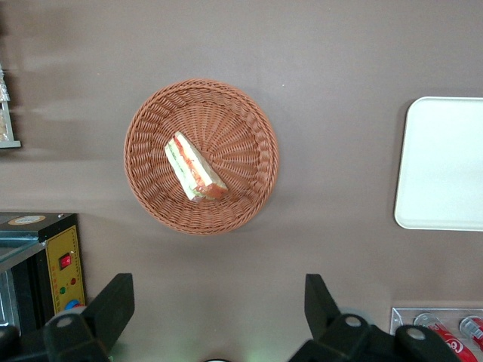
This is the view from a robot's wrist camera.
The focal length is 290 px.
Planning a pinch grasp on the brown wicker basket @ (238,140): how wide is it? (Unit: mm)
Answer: 291
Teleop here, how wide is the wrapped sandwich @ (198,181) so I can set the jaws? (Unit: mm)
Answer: 56
